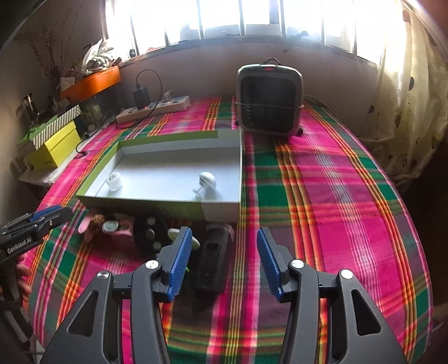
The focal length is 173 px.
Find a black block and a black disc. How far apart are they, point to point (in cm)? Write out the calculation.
Black block: at (214, 261), depth: about 13.7 cm
Black disc: at (149, 232), depth: about 15.6 cm
Gap across the image: about 6.8 cm
Depth gap = 15.6 - 13.7 = 1.9 cm
Distance = sqrt(gap across the image^2 + depth gap^2) = sqrt(6.8^2 + 1.9^2) = 7.1 cm
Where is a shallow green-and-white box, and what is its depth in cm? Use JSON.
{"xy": [140, 206], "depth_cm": 18.0}
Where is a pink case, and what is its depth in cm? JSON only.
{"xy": [117, 227], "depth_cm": 16.8}
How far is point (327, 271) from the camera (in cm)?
13.2
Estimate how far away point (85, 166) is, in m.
0.316
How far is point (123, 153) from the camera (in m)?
0.306
